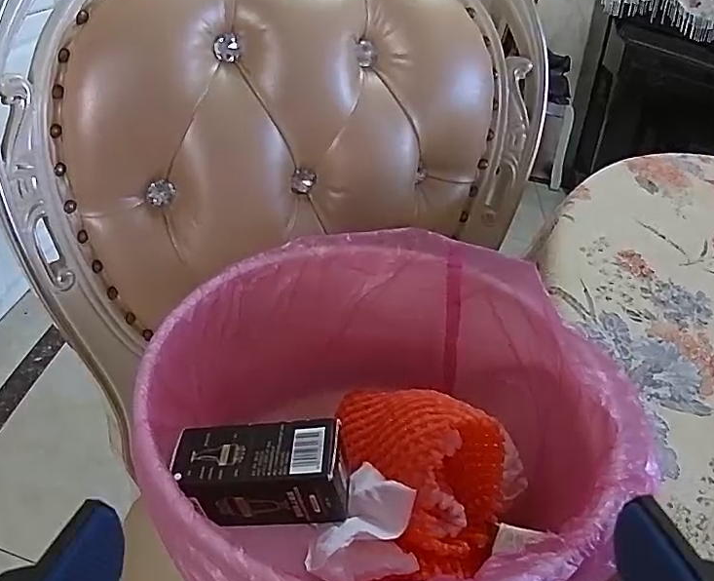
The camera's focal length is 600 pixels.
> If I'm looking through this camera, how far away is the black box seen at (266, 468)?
27.4 cm
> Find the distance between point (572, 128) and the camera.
254.1 cm
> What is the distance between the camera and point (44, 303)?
46.1 cm
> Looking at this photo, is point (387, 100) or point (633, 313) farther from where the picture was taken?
Point (387, 100)
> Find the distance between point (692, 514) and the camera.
27.1 cm
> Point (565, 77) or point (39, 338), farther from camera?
Point (565, 77)
